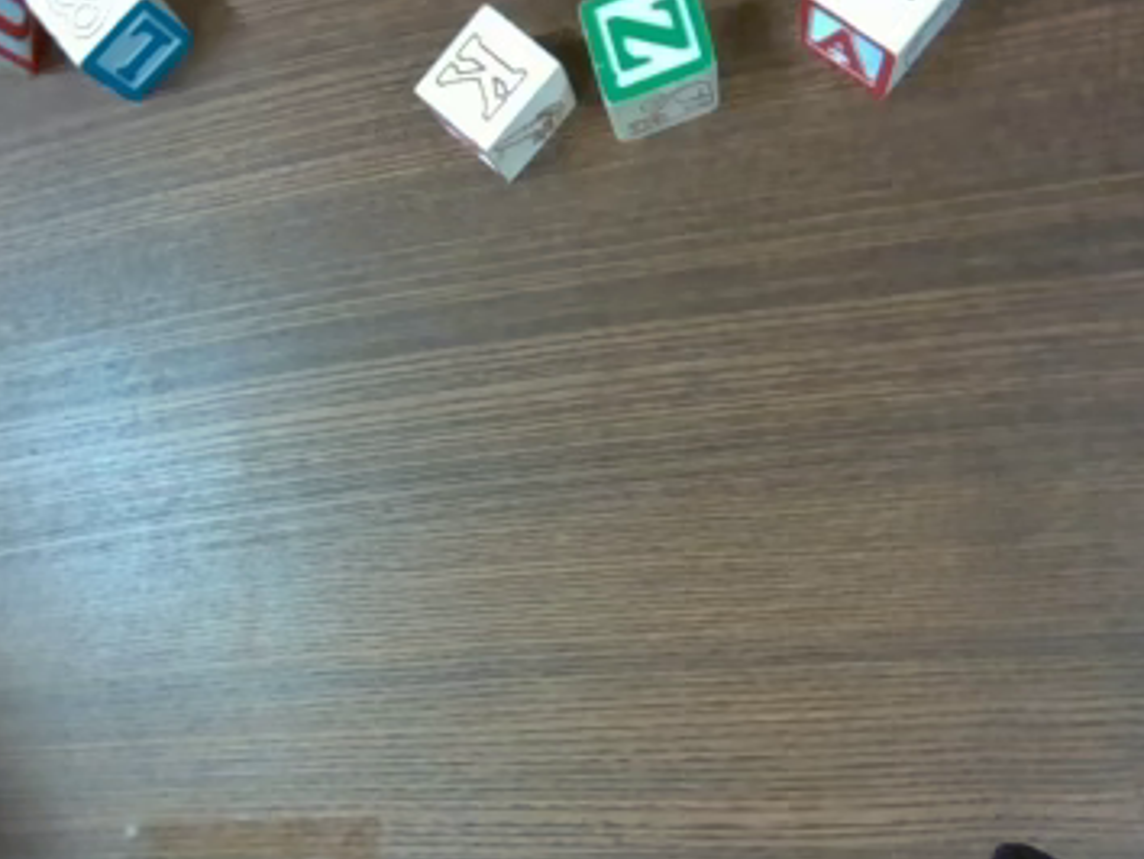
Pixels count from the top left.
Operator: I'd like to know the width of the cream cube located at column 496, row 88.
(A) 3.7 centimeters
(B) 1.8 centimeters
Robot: A
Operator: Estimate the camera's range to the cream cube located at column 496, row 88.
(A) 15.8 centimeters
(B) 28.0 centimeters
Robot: B
